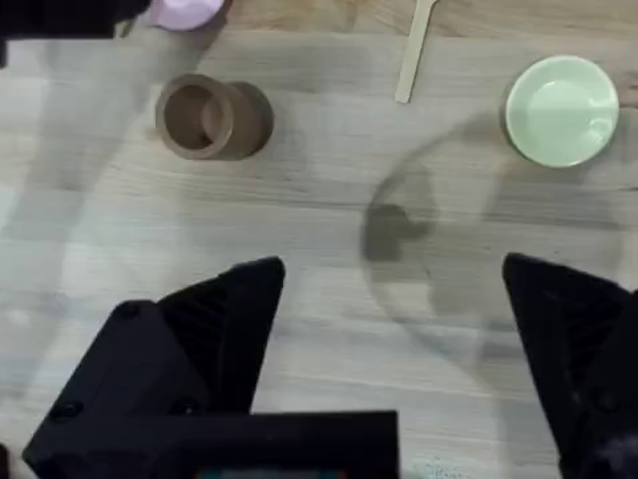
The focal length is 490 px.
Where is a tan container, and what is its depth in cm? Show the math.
Position in the image: (212, 115)
Edge pixels: (156, 117), (273, 117)
Span in pixels = 273 - 156 = 117 px
Actual span ~ 8.5 cm
Distance from the camera = focal length * actual span / span in pixels = 490 * 8.5 / 117 = 35.6 cm
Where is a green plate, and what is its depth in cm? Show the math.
Position in the image: (562, 108)
Edge pixels: (505, 111), (617, 111)
Span in pixels = 617 - 505 = 112 px
Actual span ~ 7.9 cm
Distance from the camera = focal length * actual span / span in pixels = 490 * 7.9 / 112 = 34.6 cm
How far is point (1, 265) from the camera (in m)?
0.430
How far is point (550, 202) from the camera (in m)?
0.373
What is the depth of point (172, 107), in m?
0.341
